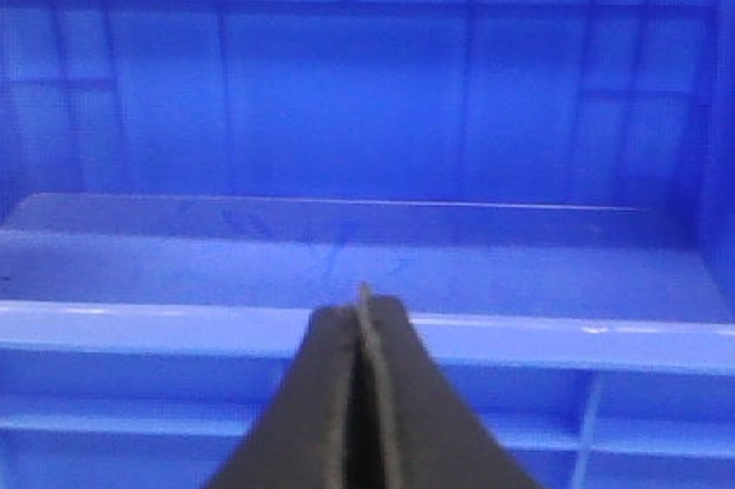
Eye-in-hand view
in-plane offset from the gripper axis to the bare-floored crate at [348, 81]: left 0.2 cm, down 7.7 cm
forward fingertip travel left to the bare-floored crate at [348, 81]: 37.7 cm
